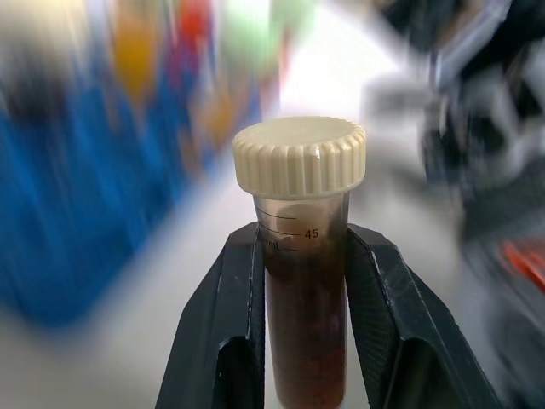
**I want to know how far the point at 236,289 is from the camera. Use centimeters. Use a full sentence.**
The point at 236,289 lies at roughly 6.6 cm from the camera.

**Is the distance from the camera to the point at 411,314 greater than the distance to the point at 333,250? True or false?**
False

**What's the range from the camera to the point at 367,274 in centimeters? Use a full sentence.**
The camera sees the point at 367,274 at a depth of 7.3 cm.

